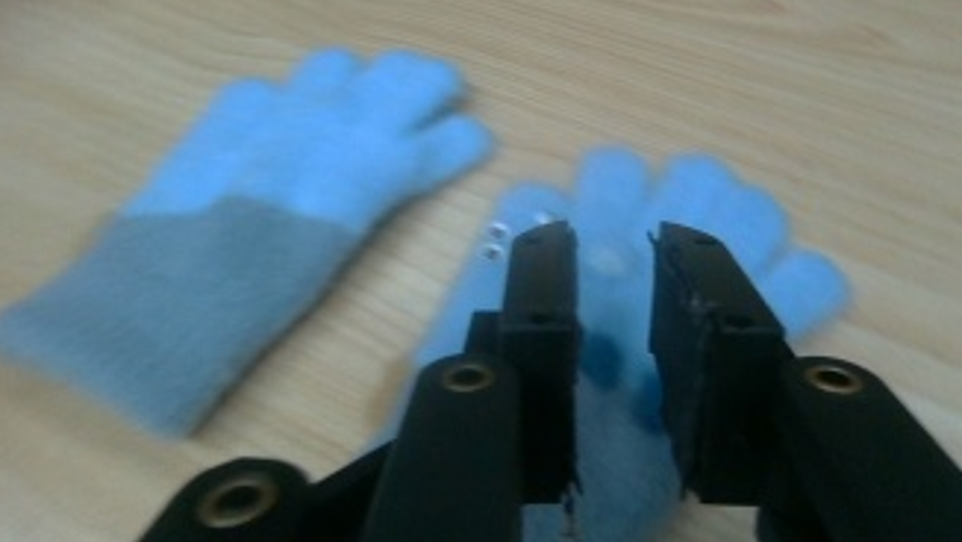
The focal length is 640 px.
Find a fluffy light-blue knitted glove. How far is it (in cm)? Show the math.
Position in the image: (310, 151)
Edges: (73, 384), (424, 57)
Size in the image = √((424 - 73)² + (384 - 57)²) = 480 px
Actual size ≈ 12.7 cm
Distance from the camera = focal length × actual size / size in the image = 640 × 12.7 / 480 = 16.9 cm
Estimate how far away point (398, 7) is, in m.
0.230
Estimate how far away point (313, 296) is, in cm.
15.6
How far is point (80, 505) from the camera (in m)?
0.139
